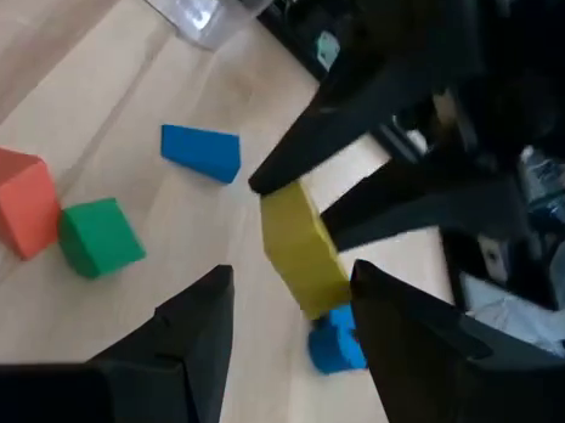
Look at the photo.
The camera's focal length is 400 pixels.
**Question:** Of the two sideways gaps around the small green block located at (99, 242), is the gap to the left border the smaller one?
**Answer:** Yes

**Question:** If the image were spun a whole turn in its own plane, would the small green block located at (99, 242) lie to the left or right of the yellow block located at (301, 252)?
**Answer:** Left

